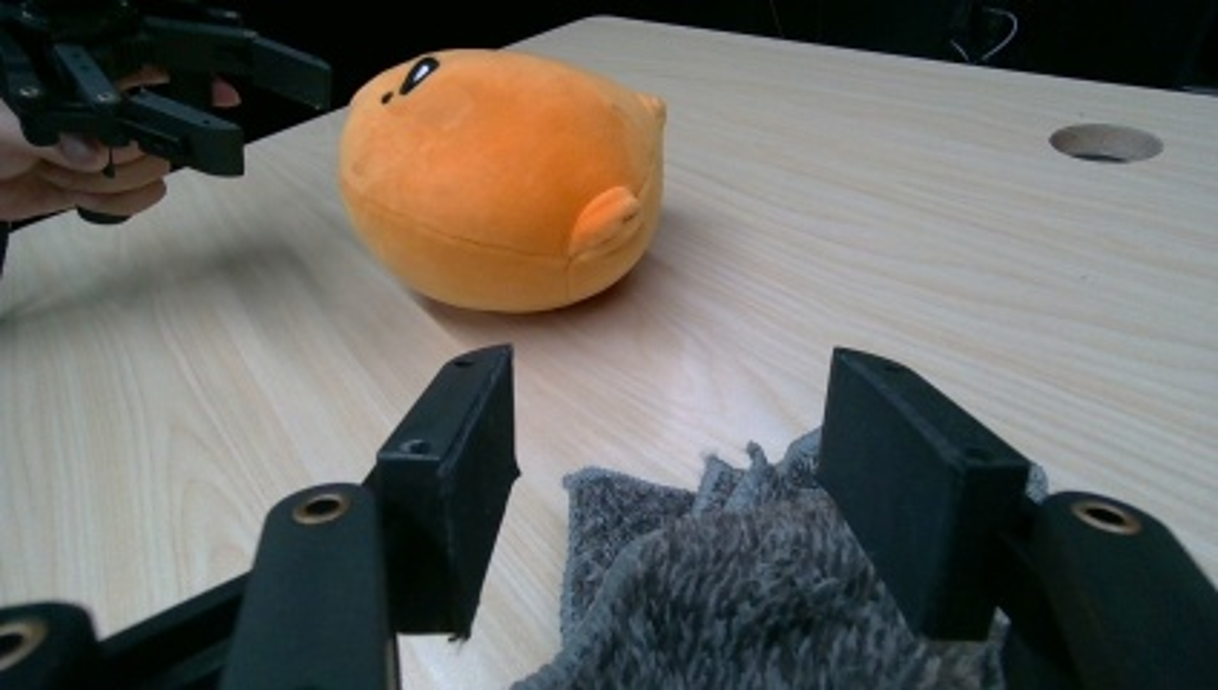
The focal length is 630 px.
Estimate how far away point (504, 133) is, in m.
0.233
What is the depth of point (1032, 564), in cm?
6.1
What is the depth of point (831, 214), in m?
0.321
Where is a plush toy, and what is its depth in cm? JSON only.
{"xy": [501, 150], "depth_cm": 23.2}
